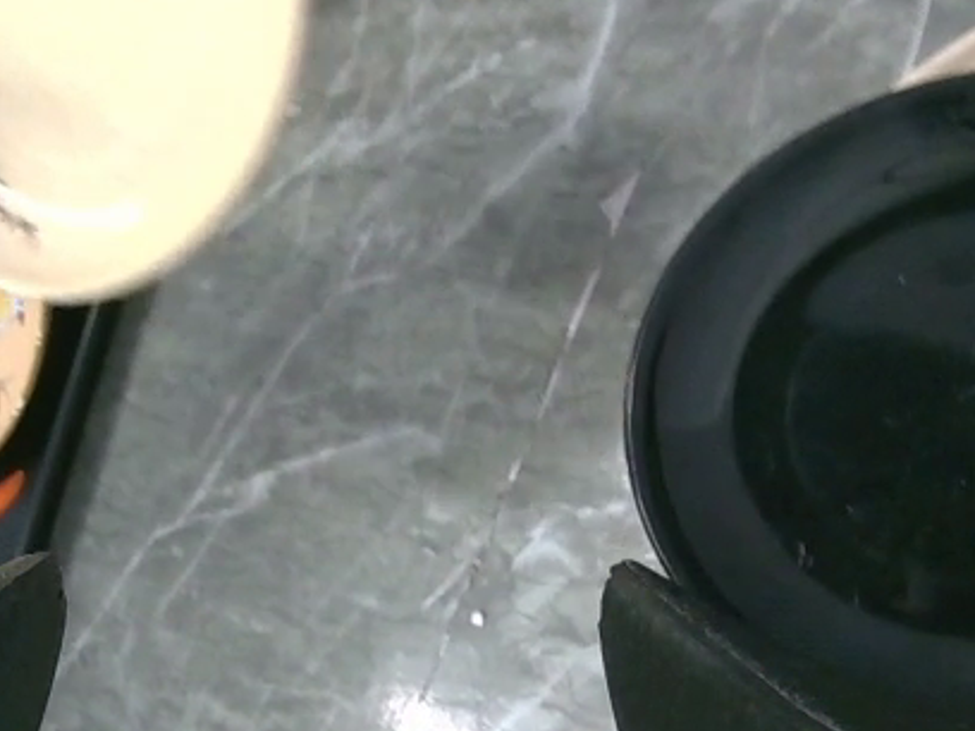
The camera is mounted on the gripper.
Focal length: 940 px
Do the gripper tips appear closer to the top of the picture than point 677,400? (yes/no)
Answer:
No.
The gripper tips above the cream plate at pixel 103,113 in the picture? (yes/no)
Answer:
No.
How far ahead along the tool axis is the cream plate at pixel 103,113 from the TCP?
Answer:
I'd say 16 cm.
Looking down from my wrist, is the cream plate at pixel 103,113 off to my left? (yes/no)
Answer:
Yes
